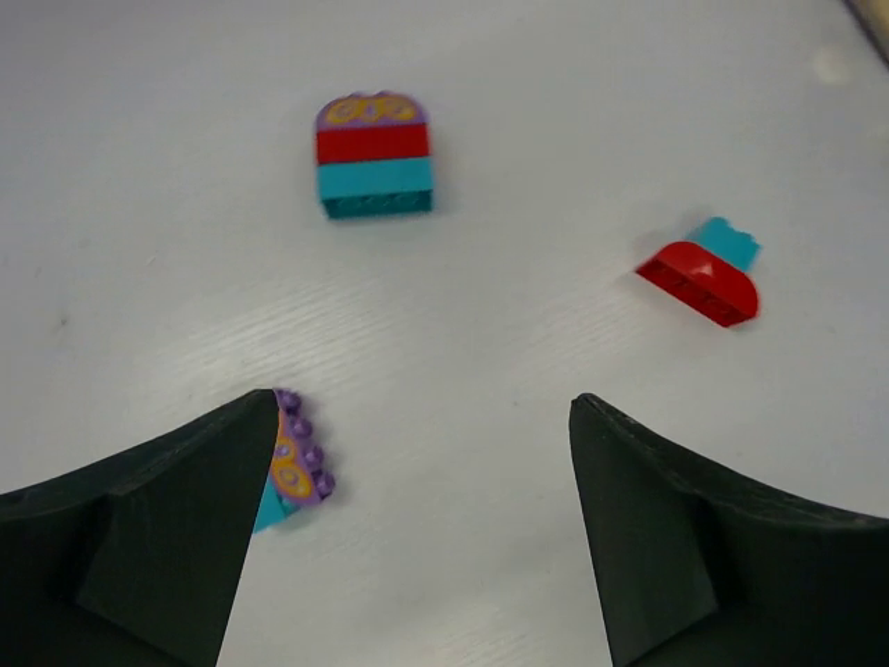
Q: If a crop box centered on the glossy rounded purple flower-printed brick at <359, 110> were slid until it was centered on the red arched lego at <684, 270>, would it slide right or left? Format: JSON
A: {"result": "right"}
Q: To reach the red arched lego at <684, 270> starting at the glossy rounded purple flower-printed brick at <359, 110>, which would be the wrong way to move in the image, right or left? Format: JSON
A: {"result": "left"}
Q: Looking from the bottom of the picture upward, is the glossy rounded purple flower-printed brick at <359, 110> seen earlier than the teal-blue lego at <736, 246>? Format: JSON
A: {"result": "no"}
Q: If you slide a sheet of paper up over the printed photo from its bottom edge, which of the glossy rounded purple flower-printed brick at <359, 110> or the red arched lego at <684, 270> gets hidden first? Format: JSON
A: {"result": "the red arched lego"}
